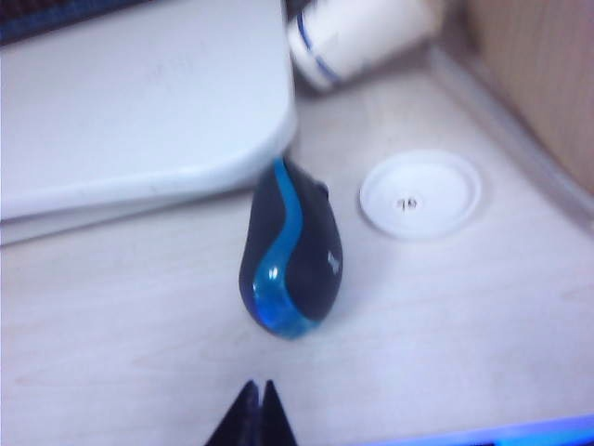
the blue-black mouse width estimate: 47mm
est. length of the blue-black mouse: 82mm
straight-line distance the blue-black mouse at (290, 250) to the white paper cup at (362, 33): 183mm
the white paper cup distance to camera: 290mm
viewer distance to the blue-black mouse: 183mm
